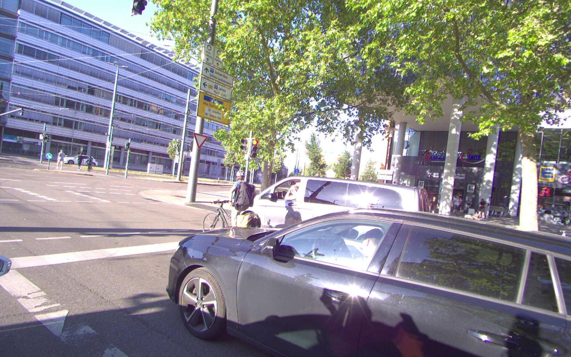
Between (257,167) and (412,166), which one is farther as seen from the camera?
(412,166)

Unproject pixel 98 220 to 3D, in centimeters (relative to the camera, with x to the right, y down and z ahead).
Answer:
(-504, 86, 784)

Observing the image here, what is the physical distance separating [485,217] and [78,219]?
30.9 metres

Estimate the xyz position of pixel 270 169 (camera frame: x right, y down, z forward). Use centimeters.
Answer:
(-97, -100, 1782)

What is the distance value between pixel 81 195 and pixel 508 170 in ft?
130

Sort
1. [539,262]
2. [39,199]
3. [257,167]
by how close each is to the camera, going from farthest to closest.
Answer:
1. [257,167]
2. [39,199]
3. [539,262]

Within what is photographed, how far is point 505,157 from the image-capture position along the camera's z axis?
33.2m

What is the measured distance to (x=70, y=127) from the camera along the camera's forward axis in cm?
5175

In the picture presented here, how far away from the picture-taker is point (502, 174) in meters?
33.3

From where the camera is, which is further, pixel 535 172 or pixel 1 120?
pixel 1 120

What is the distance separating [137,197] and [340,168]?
33958mm

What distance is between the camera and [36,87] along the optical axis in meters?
47.6

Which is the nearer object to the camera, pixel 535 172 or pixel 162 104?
pixel 535 172

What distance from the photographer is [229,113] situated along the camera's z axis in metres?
15.8

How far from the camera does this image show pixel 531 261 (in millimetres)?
1689

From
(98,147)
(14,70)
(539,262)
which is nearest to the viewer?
(539,262)

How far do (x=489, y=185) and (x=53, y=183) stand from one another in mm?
33301

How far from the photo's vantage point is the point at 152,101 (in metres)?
63.0

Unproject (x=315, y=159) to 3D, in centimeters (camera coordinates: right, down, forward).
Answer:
(367, -331, 3773)

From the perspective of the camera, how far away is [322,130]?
851 inches

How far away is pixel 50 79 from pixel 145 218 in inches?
2208

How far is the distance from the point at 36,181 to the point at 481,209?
33.0 m

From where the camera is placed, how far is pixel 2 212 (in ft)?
23.2
